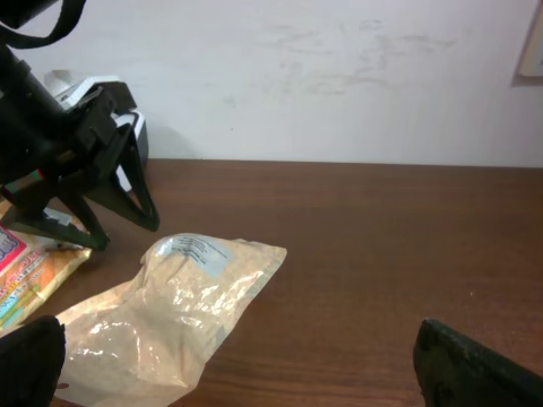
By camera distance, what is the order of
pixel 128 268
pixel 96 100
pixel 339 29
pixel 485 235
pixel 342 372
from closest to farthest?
pixel 96 100 < pixel 342 372 < pixel 128 268 < pixel 485 235 < pixel 339 29

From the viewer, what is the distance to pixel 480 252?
418 millimetres

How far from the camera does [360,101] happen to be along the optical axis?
57.8 cm

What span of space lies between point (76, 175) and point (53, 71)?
467 millimetres

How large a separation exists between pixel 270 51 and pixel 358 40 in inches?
4.90

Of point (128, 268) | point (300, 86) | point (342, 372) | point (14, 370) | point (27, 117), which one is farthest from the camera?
point (300, 86)

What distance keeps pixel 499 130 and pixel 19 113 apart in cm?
63.9

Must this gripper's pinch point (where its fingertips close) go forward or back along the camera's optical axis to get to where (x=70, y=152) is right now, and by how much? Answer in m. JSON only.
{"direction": "forward", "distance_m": 0.109}

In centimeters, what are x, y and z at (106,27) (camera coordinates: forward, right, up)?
(53.2, -25.0, 26.7)

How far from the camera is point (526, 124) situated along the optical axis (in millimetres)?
591

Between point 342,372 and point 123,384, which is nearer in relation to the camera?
point 123,384

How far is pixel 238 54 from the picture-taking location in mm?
548

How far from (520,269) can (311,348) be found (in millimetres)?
245

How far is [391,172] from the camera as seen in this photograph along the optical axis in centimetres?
59.7

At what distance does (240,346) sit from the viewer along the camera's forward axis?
0.965ft

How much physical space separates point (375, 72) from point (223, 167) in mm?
271

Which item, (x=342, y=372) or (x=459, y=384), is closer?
(x=459, y=384)

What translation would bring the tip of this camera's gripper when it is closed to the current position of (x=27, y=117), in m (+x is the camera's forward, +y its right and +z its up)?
(0.101, -0.130, 0.084)

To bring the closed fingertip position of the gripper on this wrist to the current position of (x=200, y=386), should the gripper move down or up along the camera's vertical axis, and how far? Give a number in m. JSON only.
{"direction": "down", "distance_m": 0.098}

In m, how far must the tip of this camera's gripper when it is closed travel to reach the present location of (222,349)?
0.21

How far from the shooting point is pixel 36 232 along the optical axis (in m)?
0.25

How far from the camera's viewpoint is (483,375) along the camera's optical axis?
0.07 metres

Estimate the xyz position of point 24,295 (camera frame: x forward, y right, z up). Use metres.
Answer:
(0.309, -0.222, -0.083)

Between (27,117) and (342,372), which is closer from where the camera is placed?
(27,117)

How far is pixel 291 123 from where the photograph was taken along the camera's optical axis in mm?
600

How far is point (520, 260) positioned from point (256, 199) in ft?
1.01

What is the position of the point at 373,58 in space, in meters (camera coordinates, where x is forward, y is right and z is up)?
(0.545, 0.147, 0.211)
